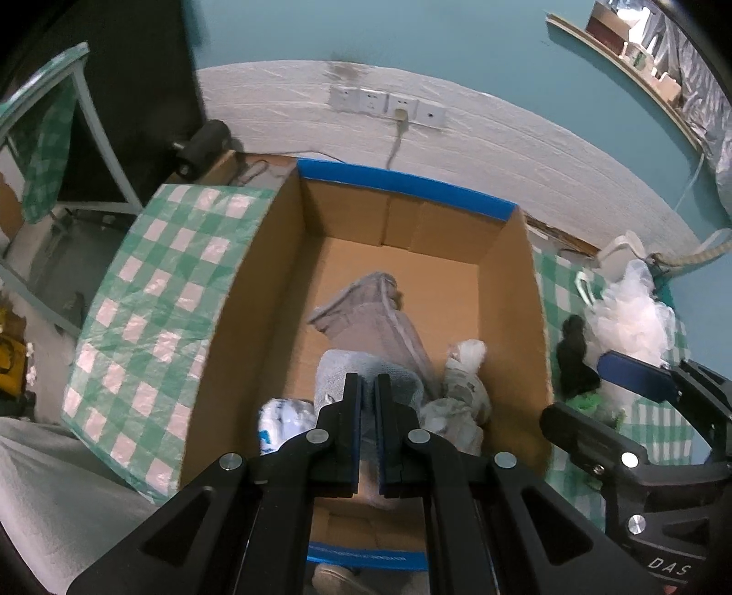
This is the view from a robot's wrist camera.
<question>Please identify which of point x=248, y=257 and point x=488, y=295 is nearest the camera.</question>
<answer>point x=248, y=257</answer>
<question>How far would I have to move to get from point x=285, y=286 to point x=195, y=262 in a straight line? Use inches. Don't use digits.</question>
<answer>five inches</answer>
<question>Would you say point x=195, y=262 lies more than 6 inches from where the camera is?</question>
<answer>yes</answer>
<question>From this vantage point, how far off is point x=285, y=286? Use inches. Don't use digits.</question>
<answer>eleven inches</answer>
